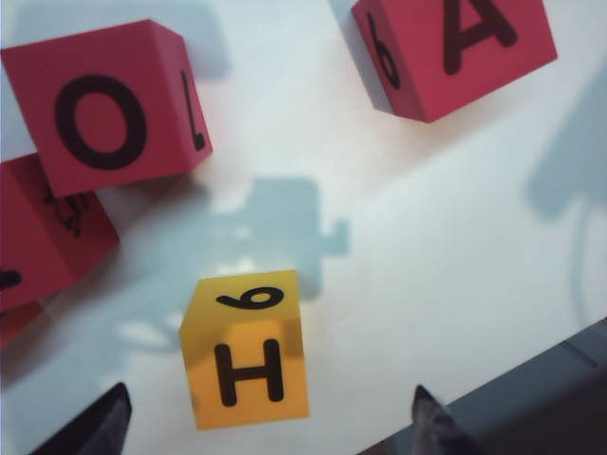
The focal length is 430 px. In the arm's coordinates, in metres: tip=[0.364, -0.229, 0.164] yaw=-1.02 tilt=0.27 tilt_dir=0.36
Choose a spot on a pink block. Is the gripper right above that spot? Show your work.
Pink block: pixel (53, 239)
Going straight down, the gripper lands at: (281, 243)
Error right in the picture ≈ -0.083 m
Error up in the picture ≈ 0.014 m
Picture right, in the arm's axes = (cos(yaw), sin(yaw)) = (cos(-1.02), sin(-1.02)) = (0.523, -0.852)
Picture up, in the arm's axes = (-sin(yaw), cos(yaw)) = (0.852, 0.523)
Move = error right · picture right + error up · picture up = -0.083 · (0.523, -0.852) + 0.014 · (0.852, 0.523) = (-0.031, 0.078) m
Target = tip + move = (0.364, -0.229) + (-0.031, 0.078) = (0.333, -0.151) m
Distance to move = √((-0.031)² + 0.078²) = 0.084 m
Lined up (within 0.02 m)? 0.084 ≥ 0.02, so no
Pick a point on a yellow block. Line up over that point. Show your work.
Yellow block: pixel (241, 326)
Going straight down, the gripper lands at: (281, 243)
Error right in the picture ≈ -0.015 m
Error up in the picture ≈ -0.021 m
Picture right, in the arm's axes = (cos(yaw), sin(yaw)) = (cos(-1.02), sin(-1.02)) = (0.523, -0.852)
Picture up, in the arm's axes = (-sin(yaw), cos(yaw)) = (0.852, 0.523)
Move = error right · picture right + error up · picture up = -0.015 · (0.523, -0.852) + (-0.021) · (0.852, 0.523) = (-0.026, 0.002) m
Target = tip + move = (0.364, -0.229) + (-0.026, 0.002) = (0.338, -0.227) m
Distance to move = √((-0.026)² + 0.002²) = 0.026 m
Already lined up (within 0.02 m)? 0.026 ≥ 0.02, so no
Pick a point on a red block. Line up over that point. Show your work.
Red block: pixel (106, 95)
Going straight down, the gripper lands at: (281, 243)
Error right in the picture ≈ -0.058 m
Error up in the picture ≈ 0.066 m
Picture right, in the arm's axes = (cos(yaw), sin(yaw)) = (cos(-1.02), sin(-1.02)) = (0.523, -0.852)
Picture up, in the arm's axes = (-sin(yaw), cos(yaw)) = (0.852, 0.523)
Move = error right · picture right + error up · picture up = -0.058 · (0.523, -0.852) + 0.066 · (0.852, 0.523) = (0.026, 0.084) m
Target = tip + move = (0.364, -0.229) + (0.026, 0.084) = (0.390, -0.145) m
Distance to move = √(0.026² + 0.084²) = 0.088 m
Already lined up (within 0.02 m)? 0.088 ≥ 0.02, so no
